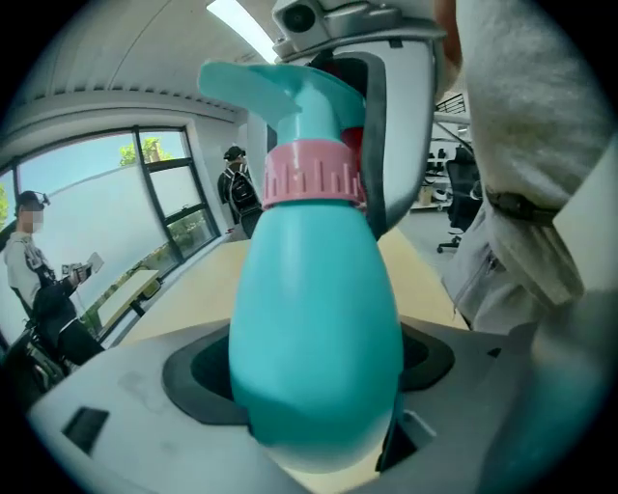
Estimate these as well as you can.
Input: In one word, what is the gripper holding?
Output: Bottle
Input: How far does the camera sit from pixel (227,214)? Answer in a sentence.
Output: From the lens, pixel (227,214) is about 254 cm away.
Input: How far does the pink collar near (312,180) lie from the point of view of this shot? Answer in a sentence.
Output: The pink collar near (312,180) lies at roughly 11 cm from the camera.
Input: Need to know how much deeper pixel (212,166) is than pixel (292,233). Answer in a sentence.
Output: The depth gap between pixel (292,233) and the farther pixel (212,166) is 207 cm.
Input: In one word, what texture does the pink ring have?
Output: Ridged
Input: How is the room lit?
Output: It is brightly lit by daylight from the windows and a ceiling light.
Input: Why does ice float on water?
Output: Ice floats because it is less dense than liquid water.
